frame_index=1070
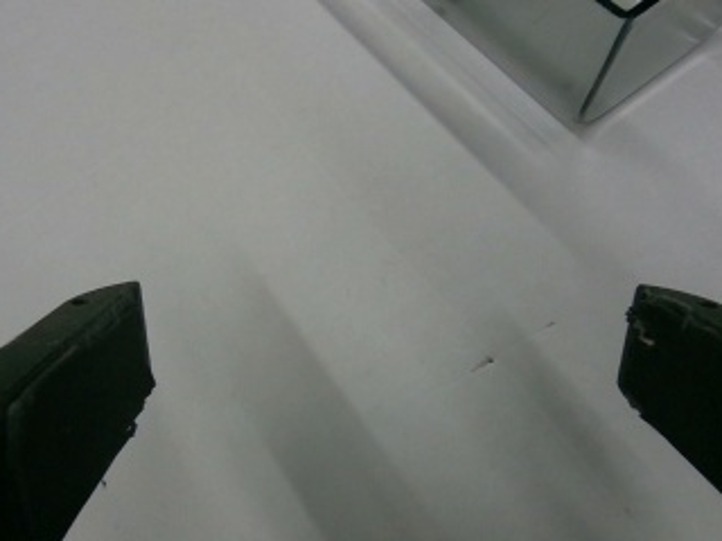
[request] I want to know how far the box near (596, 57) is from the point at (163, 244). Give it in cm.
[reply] 12.4 cm
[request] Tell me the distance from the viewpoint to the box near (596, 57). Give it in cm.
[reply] 11.2 cm
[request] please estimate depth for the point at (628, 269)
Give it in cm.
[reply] 12.7 cm
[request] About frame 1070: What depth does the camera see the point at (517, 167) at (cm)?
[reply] 13.9 cm
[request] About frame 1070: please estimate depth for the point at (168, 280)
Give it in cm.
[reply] 14.0 cm
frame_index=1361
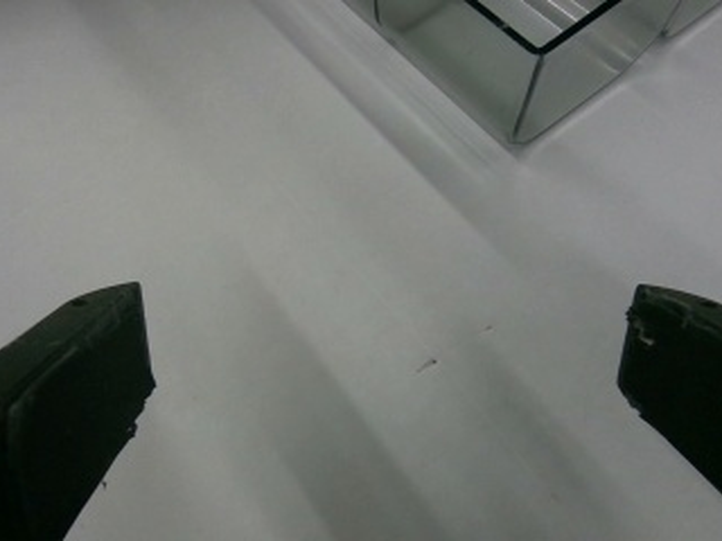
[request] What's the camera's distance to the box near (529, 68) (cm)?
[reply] 11.8 cm
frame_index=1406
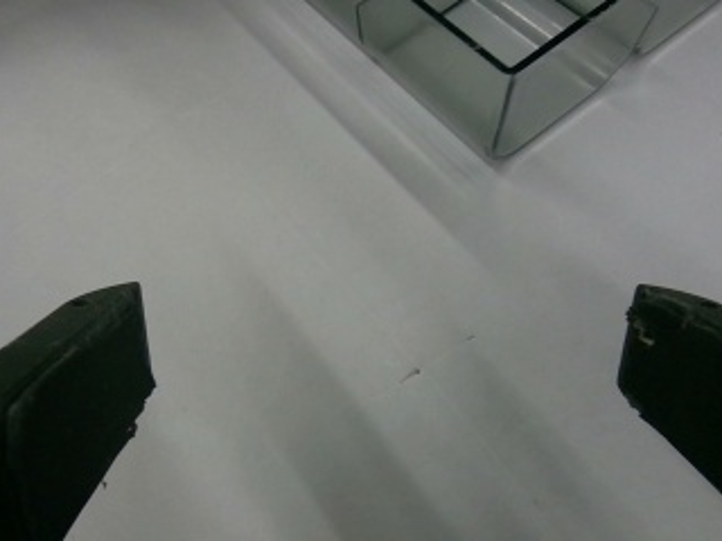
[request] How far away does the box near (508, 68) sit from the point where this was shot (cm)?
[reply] 11.7 cm
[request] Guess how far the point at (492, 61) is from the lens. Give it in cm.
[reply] 11.8 cm
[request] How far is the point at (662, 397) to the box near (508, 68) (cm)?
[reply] 7.9 cm
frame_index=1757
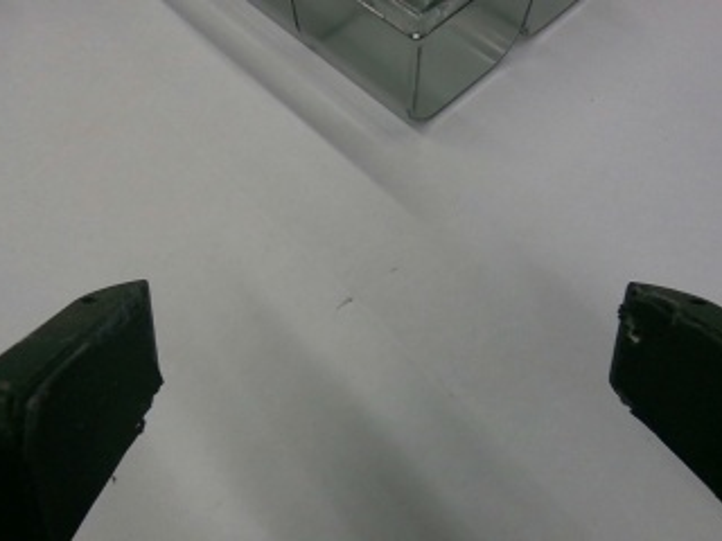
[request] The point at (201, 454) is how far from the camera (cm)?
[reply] 13.8 cm
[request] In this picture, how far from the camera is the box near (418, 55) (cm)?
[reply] 14.7 cm
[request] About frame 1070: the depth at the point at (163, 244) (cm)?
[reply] 14.4 cm
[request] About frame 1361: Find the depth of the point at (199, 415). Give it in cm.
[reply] 13.3 cm
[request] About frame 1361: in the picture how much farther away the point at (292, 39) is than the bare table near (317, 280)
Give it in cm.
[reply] 3.4 cm
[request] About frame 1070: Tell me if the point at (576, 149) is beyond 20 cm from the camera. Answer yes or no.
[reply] no
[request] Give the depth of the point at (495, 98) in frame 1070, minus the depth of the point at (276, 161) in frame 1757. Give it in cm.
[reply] -3.2 cm
